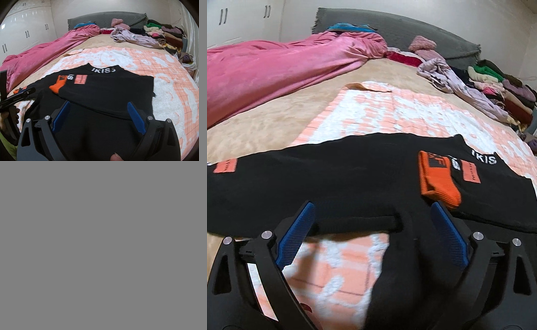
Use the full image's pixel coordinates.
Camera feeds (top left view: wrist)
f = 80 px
How far away does the white-lettered collar at <103, 70> sit from the point where this was shot? I need it in cm. Roughly is fine.
30 centimetres.
What's the distance from my viewpoint to the grey headboard at <105, 18>? I need it in cm. Roughly is fine.
141 centimetres.
Point <154, 50> vs the black sweater at <112, 89>: is the first one farther from the camera? Return a boolean.
True
Is point <152, 38> or is point <132, 127> the farther one from the camera?
Point <152, 38>.
